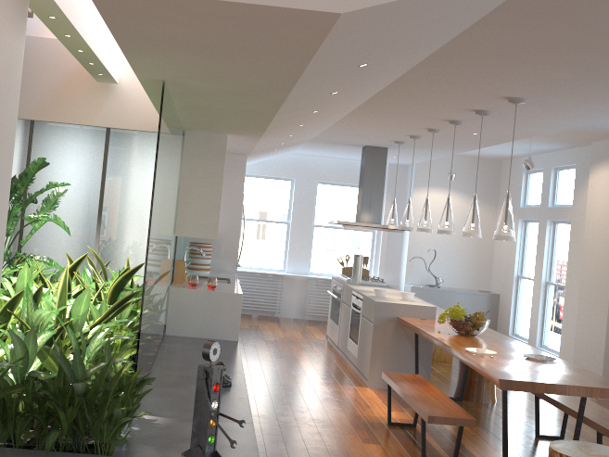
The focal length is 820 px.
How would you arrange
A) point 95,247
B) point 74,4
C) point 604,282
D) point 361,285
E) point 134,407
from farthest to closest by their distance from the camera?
point 361,285, point 604,282, point 95,247, point 74,4, point 134,407

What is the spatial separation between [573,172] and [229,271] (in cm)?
437

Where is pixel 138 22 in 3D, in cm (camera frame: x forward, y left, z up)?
(318, 65, 81)

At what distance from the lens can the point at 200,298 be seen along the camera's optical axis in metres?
7.56

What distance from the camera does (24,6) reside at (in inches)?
153

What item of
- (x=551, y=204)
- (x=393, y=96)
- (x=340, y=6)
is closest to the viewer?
(x=340, y=6)

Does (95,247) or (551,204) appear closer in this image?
(95,247)

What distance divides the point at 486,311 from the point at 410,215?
4.06 meters

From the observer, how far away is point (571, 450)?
15.7 ft

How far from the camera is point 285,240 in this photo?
42.1ft

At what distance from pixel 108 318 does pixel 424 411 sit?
2171 mm

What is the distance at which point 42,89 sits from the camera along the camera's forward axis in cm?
792

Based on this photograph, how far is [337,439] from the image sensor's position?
19.6ft

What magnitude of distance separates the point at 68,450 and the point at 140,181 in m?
4.49

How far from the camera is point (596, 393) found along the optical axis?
5.15m

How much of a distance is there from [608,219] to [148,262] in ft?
18.9

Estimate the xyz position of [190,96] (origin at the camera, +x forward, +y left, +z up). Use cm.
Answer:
(522, 73, 85)

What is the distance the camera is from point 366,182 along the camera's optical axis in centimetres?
1018

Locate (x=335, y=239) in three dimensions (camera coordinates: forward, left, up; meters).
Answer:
(12.94, -0.47, -0.17)

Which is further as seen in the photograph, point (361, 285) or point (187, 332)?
point (361, 285)

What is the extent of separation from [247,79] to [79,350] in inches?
68.5

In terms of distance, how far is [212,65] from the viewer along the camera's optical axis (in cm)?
400

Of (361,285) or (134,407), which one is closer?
(134,407)
